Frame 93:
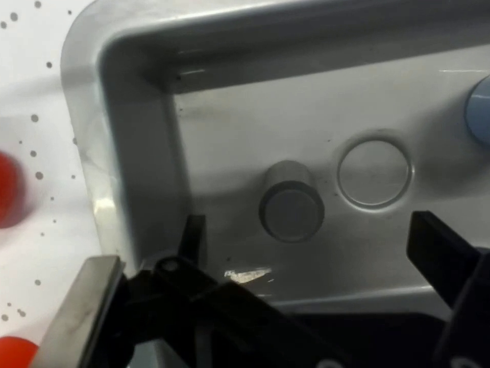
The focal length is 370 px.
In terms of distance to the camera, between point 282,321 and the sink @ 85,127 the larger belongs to the sink @ 85,127.
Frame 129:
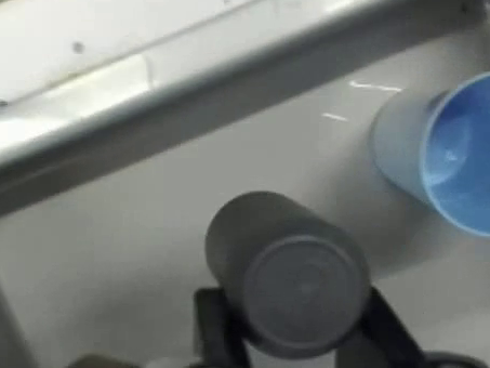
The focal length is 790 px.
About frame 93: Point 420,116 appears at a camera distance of 0.190m.
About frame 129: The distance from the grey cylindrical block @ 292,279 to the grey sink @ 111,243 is 0.153m.
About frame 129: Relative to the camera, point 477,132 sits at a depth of 0.281m.
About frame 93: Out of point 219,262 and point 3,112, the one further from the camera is point 219,262.
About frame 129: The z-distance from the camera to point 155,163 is 0.290m.
